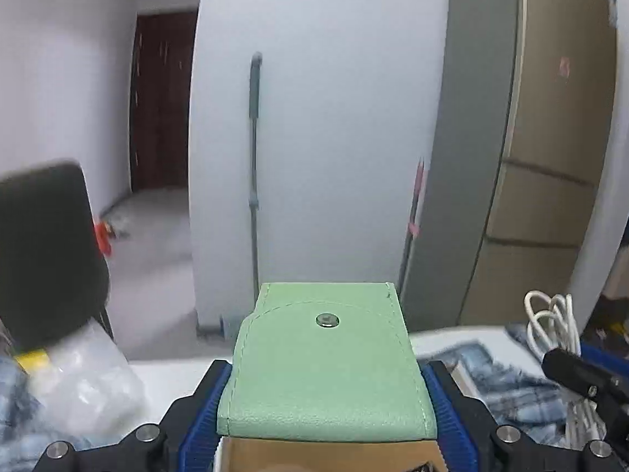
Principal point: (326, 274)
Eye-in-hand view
Give me the signed offset of the green notepad from the camera along each of the axes x right, y down, z forward, in centimeters.
Answer:
[-0.2, 2.9, 12.1]
